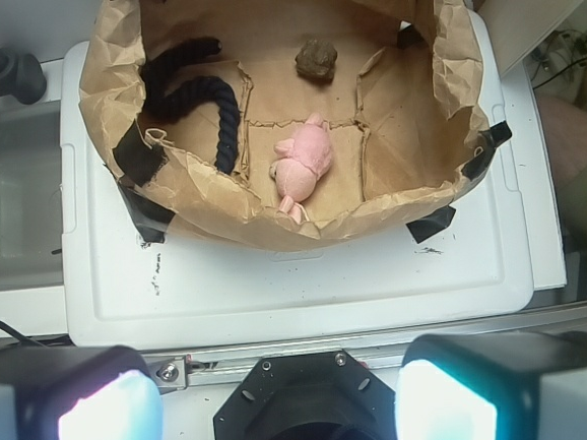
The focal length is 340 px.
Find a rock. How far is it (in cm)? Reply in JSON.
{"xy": [316, 59], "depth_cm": 27.5}
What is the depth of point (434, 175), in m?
0.279
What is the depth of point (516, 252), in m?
0.283
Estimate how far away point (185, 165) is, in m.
0.171
